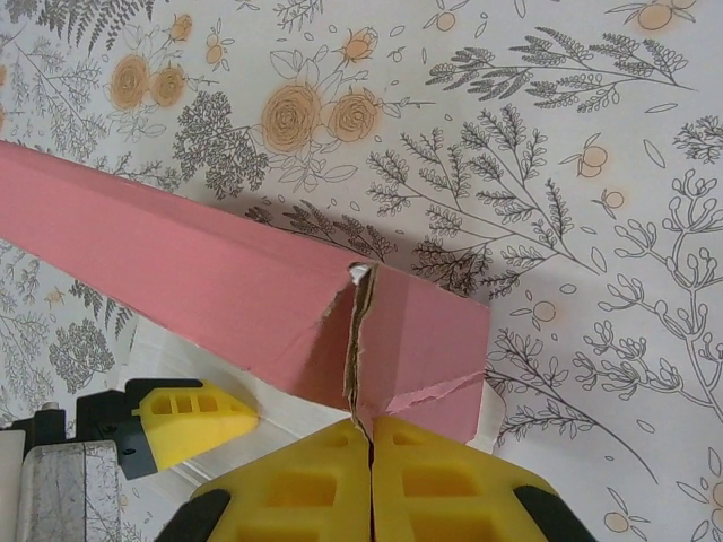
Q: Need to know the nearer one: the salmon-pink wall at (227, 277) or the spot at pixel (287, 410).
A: salmon-pink wall at (227, 277)
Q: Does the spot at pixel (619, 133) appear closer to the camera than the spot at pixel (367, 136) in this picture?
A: yes
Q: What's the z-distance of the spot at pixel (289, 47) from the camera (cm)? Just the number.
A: 25.6
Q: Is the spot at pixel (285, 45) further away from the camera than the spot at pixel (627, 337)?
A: yes
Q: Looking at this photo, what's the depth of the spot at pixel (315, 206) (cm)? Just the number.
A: 24.5
